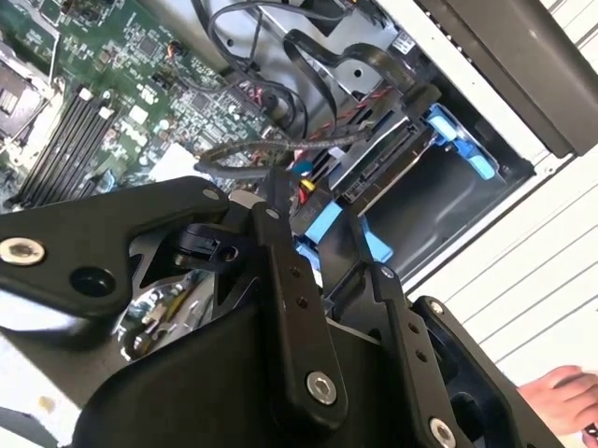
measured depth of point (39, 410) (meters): 0.060
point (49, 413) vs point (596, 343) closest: point (49, 413)
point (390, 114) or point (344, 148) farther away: point (344, 148)
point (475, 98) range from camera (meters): 0.173
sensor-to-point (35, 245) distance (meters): 0.066
